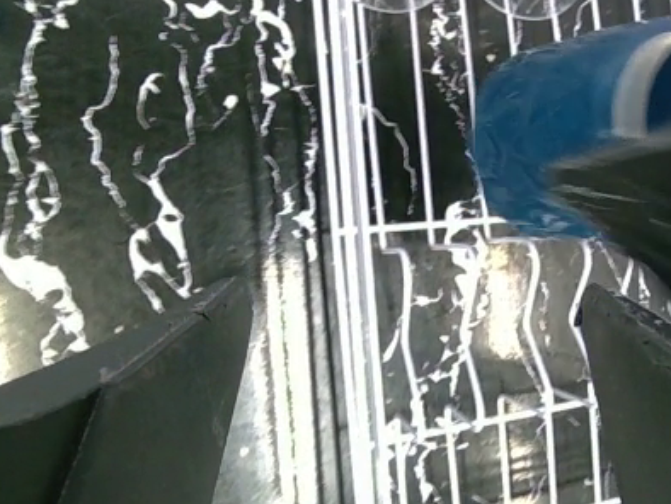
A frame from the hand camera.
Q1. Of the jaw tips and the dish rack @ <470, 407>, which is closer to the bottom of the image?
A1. the dish rack @ <470, 407>

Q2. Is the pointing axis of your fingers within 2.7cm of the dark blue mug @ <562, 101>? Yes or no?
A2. no

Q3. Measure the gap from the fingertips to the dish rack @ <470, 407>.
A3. approx. 24.8cm

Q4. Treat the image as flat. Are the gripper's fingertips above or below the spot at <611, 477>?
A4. above

